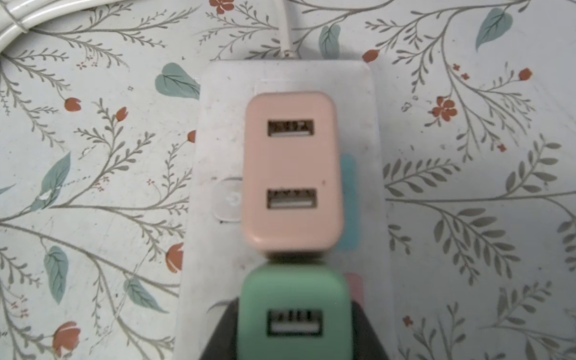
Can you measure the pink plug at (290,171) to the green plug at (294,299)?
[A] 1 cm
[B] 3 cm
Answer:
[B]
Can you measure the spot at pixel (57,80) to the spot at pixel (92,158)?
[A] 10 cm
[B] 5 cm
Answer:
[B]
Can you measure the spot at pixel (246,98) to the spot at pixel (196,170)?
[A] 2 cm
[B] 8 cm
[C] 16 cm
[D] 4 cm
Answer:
[D]
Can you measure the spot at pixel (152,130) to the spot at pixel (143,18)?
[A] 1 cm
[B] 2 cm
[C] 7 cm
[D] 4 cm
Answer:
[C]
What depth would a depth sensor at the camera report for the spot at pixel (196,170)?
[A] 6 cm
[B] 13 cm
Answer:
[B]
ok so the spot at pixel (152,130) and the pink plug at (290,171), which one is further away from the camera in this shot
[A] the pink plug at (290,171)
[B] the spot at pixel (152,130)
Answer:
[B]
